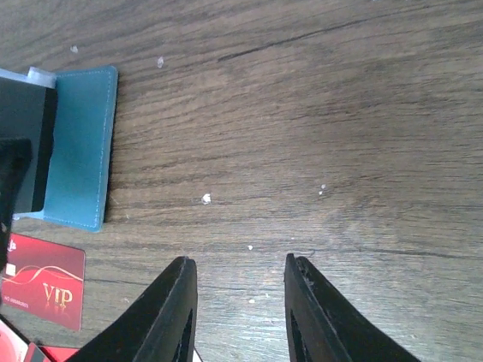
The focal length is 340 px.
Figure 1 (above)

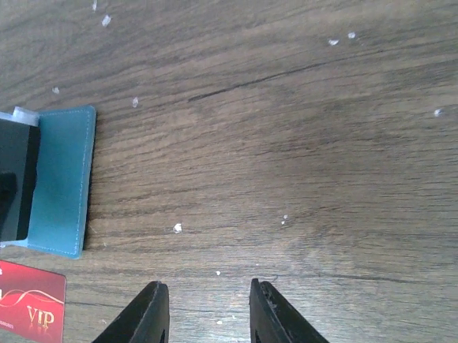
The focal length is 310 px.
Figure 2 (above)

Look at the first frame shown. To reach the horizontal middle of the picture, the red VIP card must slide right.
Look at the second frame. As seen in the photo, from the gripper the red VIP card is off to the left.
